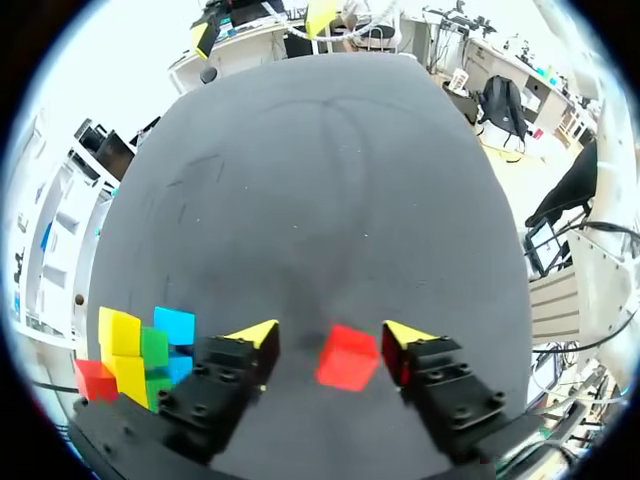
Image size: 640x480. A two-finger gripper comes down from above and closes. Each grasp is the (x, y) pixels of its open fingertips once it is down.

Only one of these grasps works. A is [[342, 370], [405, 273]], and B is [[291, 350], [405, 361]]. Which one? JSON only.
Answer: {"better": "B", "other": "finger_hits_object"}

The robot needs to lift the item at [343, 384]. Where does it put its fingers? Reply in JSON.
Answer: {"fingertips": [[313, 345], [384, 366]]}

